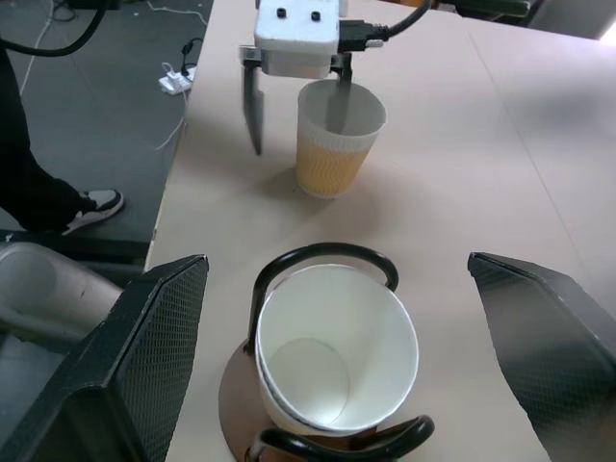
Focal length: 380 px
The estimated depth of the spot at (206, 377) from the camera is 24 cm.
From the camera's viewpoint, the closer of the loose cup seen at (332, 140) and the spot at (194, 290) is the spot at (194, 290).
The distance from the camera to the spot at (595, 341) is 6 cm.
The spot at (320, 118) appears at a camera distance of 31 cm.
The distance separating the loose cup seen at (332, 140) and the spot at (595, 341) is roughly 24 cm.
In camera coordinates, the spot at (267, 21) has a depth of 22 cm.
